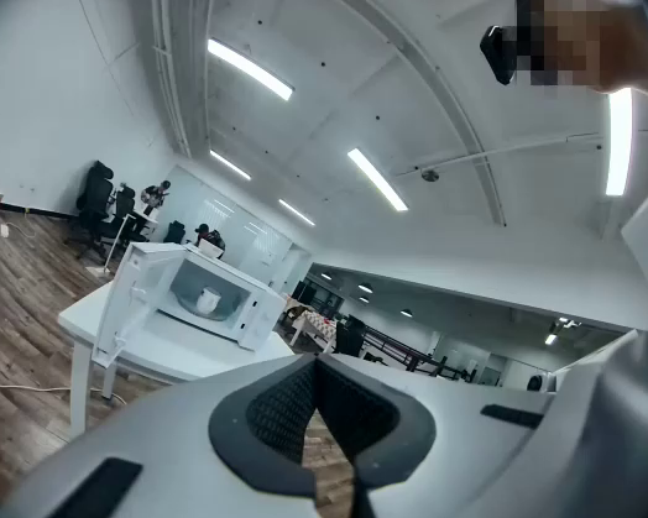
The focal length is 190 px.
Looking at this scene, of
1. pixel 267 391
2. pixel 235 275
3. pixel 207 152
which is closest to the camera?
pixel 267 391

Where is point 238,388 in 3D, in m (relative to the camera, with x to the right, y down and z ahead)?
(-0.034, 0.053, 0.062)

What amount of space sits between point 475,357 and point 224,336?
721.0 centimetres

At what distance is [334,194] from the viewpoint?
4.939 m

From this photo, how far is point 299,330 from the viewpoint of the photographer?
3241mm

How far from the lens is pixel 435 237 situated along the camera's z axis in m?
3.267

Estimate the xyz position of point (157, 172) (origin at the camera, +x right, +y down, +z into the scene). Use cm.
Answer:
(-436.8, -234.3, 366.2)

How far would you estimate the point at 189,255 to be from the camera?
1.770 ft

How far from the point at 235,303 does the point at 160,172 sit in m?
5.649

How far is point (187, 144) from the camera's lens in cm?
378.8

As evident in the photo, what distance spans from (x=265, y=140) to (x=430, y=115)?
3707 mm

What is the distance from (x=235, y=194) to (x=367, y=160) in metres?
4.557

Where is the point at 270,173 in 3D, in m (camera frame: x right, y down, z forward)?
(-1.620, -2.621, 5.295)

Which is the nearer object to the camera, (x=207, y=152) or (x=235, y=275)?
(x=235, y=275)

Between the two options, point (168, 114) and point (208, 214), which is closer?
point (168, 114)

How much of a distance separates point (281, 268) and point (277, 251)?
22.24 inches

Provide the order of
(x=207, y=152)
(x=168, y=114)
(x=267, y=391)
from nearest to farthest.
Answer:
1. (x=267, y=391)
2. (x=168, y=114)
3. (x=207, y=152)

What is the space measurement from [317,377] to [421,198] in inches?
155.30

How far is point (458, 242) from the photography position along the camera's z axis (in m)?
2.888

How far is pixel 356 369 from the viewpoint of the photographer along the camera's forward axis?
85mm

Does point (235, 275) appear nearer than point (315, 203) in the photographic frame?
Yes

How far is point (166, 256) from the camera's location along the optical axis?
0.365 metres

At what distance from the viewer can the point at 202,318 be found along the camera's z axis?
0.597 metres
